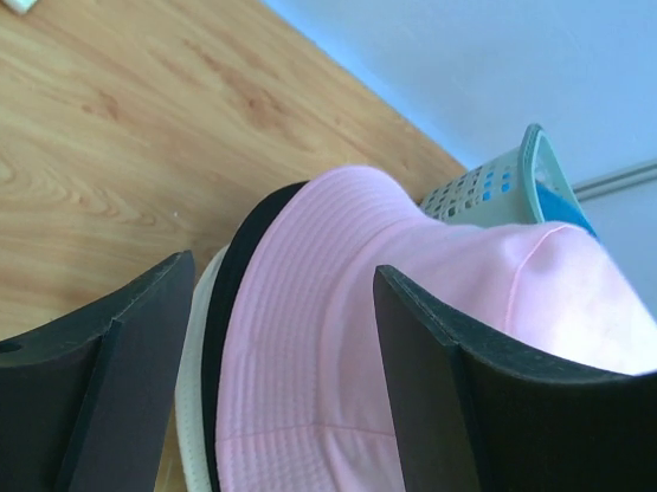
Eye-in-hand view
How far does the pink fabric bucket hat located at x=306, y=423 sit to either side of the jaws, in centimetres?

Probably 1.1 cm right.

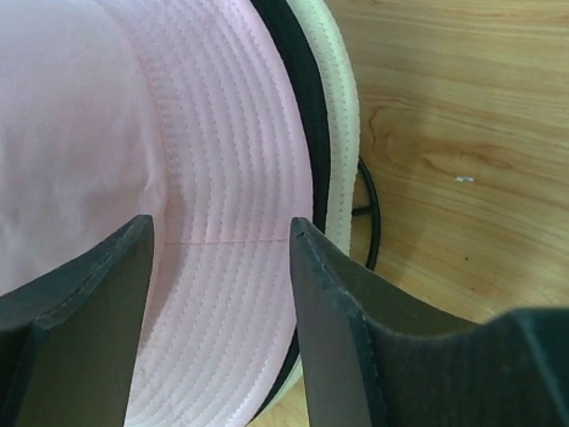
How far does the pink hat sit to either side of the jaws, in centimetres?

Probably 6.2 cm left.

